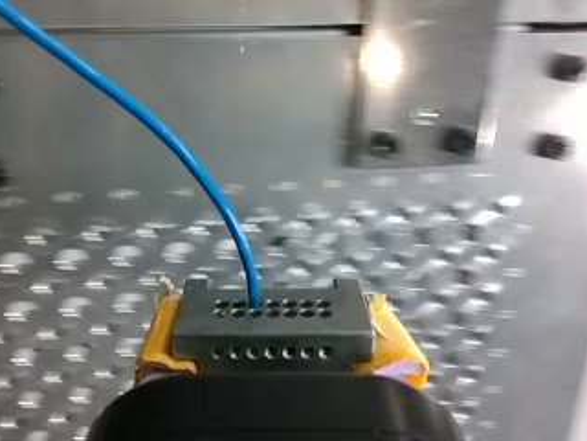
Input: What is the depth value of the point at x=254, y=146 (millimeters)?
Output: 206 mm
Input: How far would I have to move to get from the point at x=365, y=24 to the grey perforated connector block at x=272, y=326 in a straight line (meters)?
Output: 0.129 m
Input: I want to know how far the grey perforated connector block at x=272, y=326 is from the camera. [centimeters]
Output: 11.2 cm
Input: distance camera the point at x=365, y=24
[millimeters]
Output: 200 mm
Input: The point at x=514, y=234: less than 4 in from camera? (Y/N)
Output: N
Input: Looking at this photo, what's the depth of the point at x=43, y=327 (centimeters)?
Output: 21.2 cm
